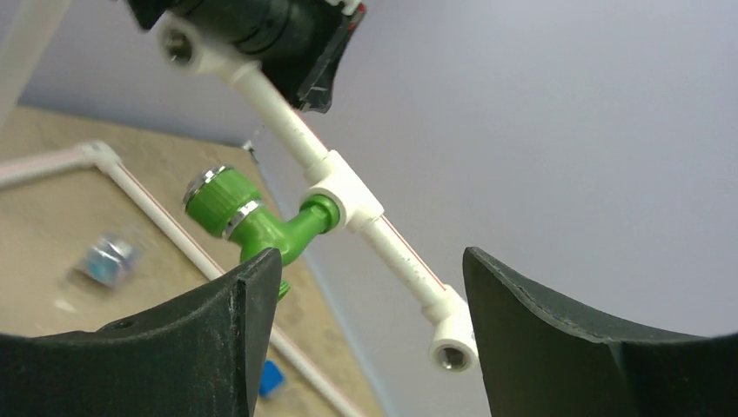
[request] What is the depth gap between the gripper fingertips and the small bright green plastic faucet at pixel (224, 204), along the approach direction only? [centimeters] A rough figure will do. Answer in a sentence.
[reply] The gripper's remaining advance to be level with the small bright green plastic faucet at pixel (224, 204) is 5 centimeters.
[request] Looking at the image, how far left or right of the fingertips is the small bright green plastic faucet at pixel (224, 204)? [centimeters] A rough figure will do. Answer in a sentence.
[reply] The lateral shift required before the jaws line up with the small bright green plastic faucet at pixel (224, 204) is 8 centimeters to the left.
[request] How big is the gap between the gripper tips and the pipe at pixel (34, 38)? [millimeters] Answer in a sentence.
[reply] Measured from the fingertips, the pipe at pixel (34, 38) is 373 millimeters away.
